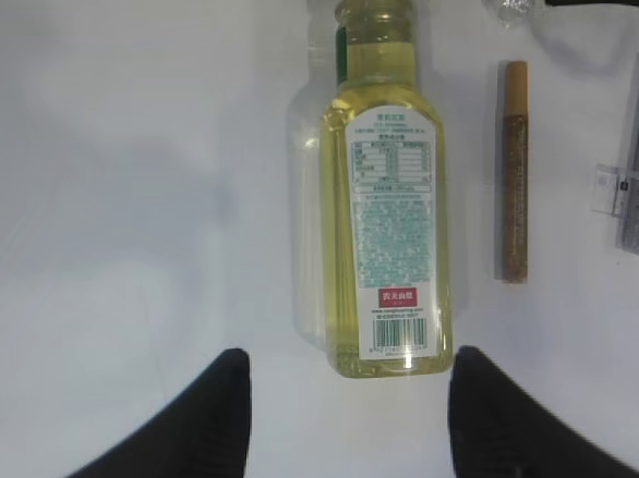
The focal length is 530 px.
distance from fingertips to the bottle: 135 mm
